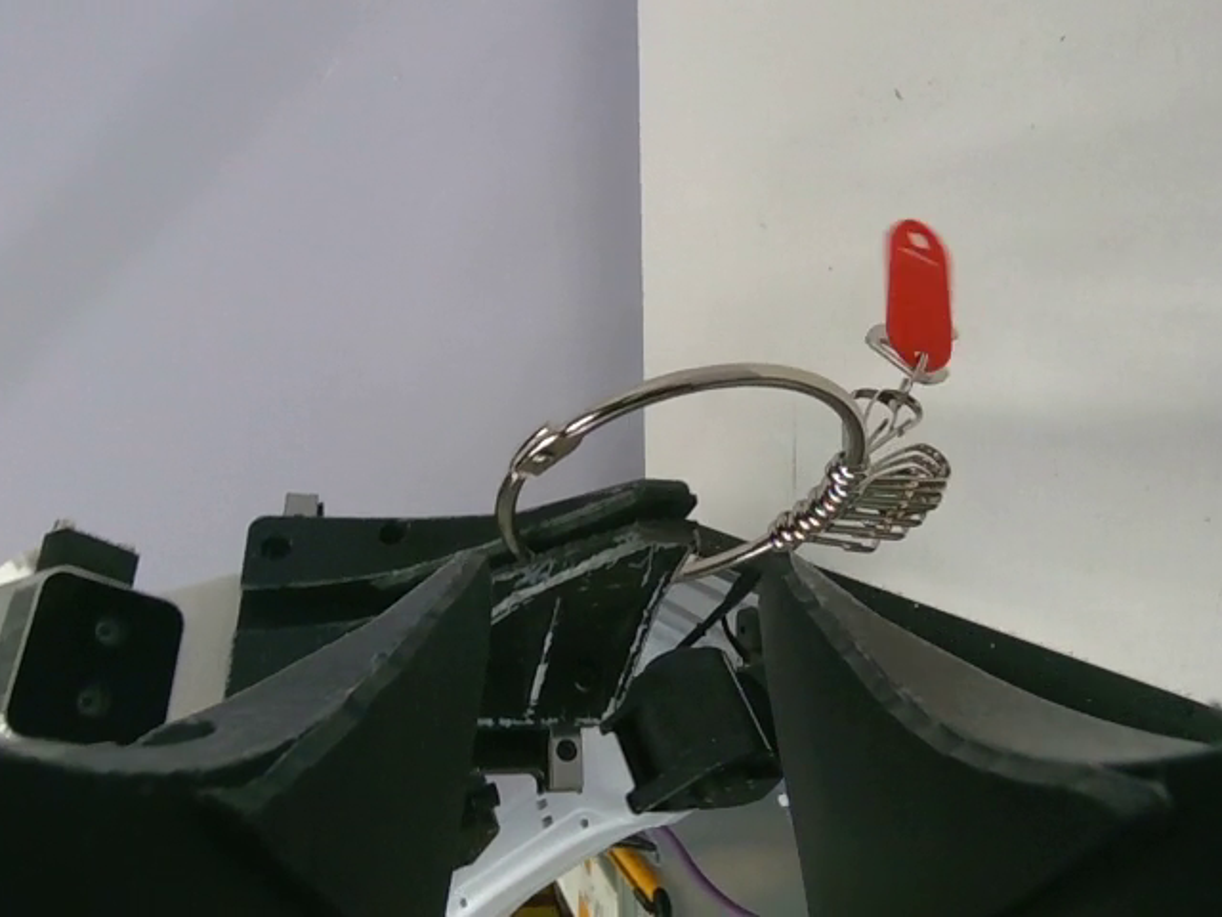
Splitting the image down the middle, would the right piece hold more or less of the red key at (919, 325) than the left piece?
more
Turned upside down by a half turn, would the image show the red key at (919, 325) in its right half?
no
